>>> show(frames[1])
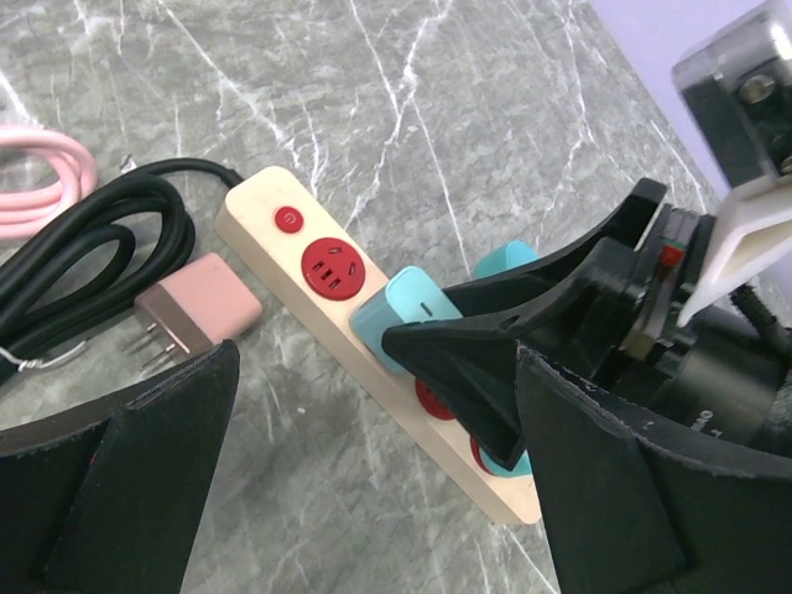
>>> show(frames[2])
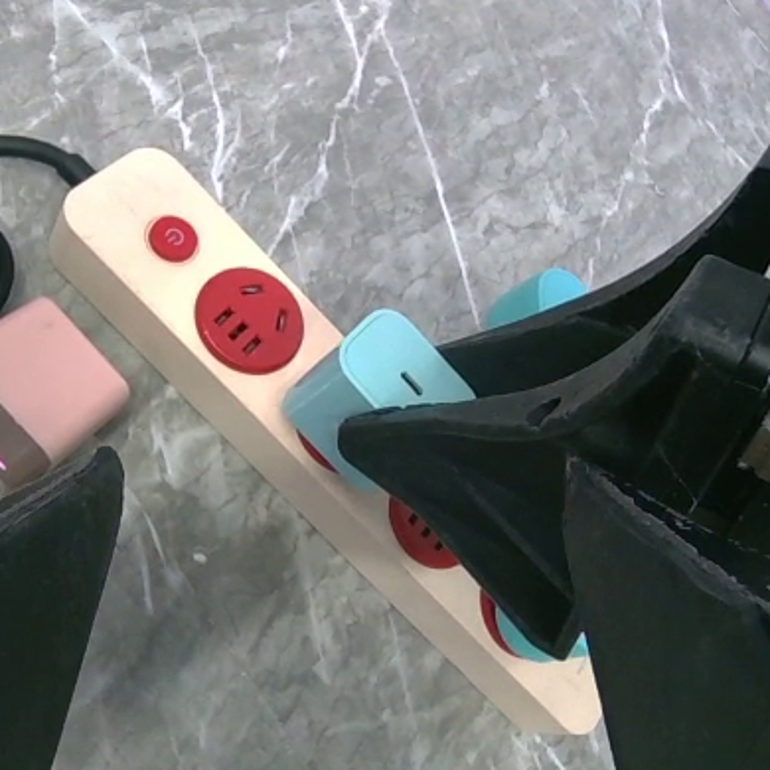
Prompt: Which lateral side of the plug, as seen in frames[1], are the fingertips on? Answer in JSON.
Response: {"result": "right"}

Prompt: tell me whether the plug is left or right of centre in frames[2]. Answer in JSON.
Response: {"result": "left"}

